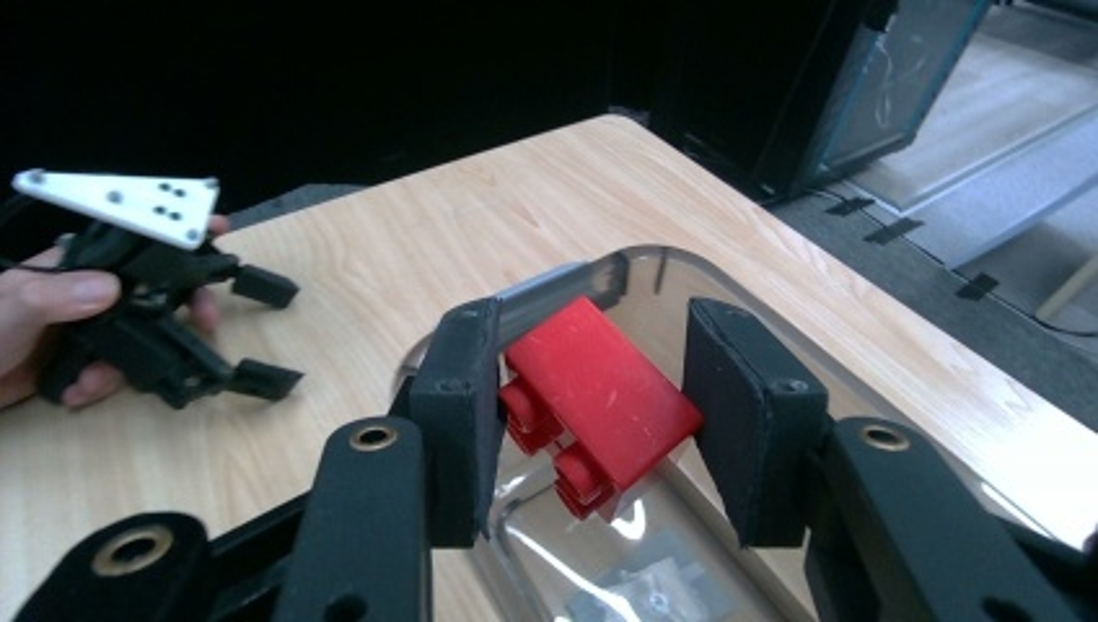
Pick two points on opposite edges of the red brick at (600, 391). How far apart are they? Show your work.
Physical size ≈ 2.5 cm
Opposite edges: (542, 450), (639, 353)
Apparent size = √((639 - 542)² + (450 - 353)²) = 137 px
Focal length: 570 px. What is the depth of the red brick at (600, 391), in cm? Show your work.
Depth = focal length · physical size / apparent size = 570 · 2.5 / 137 = 10.4 cm
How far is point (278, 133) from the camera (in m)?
0.887
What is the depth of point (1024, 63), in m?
2.338
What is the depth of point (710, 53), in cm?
135.5
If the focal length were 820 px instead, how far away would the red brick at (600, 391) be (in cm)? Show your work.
Depth = focal length · physical size / apparent size = 820 · 2.5 / 137 = 15.0 cm
